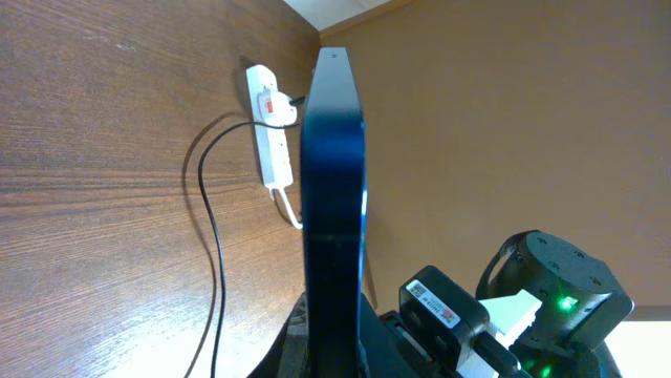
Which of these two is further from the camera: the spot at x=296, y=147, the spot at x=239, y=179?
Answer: spot at x=296, y=147
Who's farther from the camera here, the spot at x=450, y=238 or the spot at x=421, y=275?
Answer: spot at x=450, y=238
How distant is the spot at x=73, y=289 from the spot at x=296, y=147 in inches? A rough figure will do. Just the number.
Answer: 18
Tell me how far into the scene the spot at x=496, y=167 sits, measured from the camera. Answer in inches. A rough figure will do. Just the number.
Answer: 32
